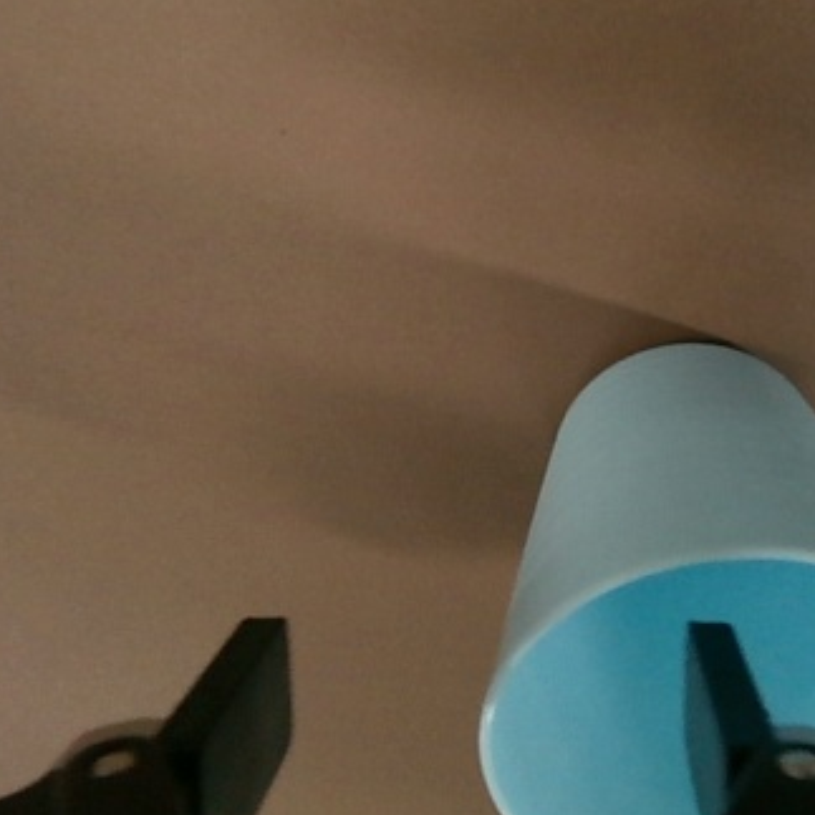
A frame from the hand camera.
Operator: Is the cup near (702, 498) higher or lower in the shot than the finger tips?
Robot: In the shot, the cup near (702, 498) appears higher than the finger tips.
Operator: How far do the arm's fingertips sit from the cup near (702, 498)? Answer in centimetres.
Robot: The cup near (702, 498) is 5.5 cm away.
